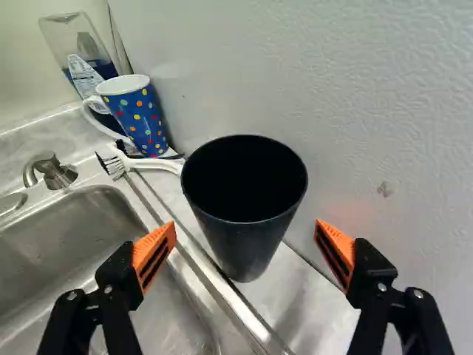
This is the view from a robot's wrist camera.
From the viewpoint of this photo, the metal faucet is 32.9 centimeters away.
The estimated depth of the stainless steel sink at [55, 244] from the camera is 34.2 centimeters.
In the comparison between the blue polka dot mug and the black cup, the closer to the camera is the black cup.
